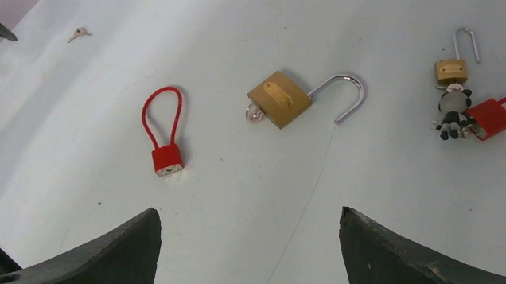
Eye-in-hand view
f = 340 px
To switch this shot from landscape to portrait, suppose you rotate it a quarter turn to the left, counterclockwise. Would the small brass padlock near 282,101 then sit below or above the red plastic lock block near 490,115? -> below
Nudging the red plastic lock block near 490,115 sideways with fingers on its left side in the camera's view: away from the gripper or toward the gripper? -> away from the gripper
